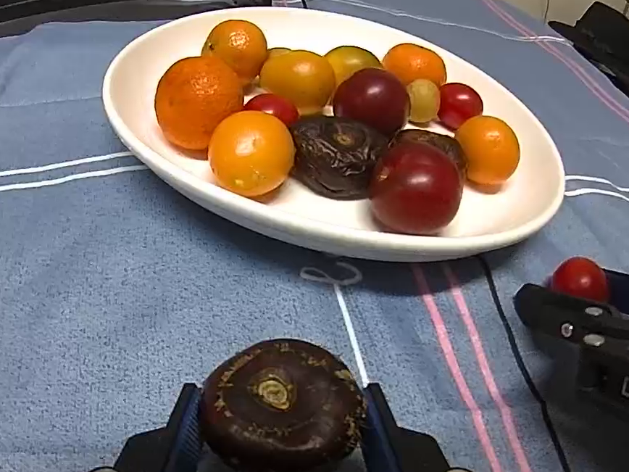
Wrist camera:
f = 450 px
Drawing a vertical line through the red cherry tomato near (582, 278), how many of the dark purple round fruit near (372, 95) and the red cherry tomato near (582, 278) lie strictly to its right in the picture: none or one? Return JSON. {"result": "none"}
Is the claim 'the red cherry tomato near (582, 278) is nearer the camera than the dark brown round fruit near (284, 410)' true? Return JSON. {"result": "no"}
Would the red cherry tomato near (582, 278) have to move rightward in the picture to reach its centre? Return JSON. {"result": "no"}
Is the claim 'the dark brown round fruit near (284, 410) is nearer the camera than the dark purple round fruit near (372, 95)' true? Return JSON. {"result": "yes"}
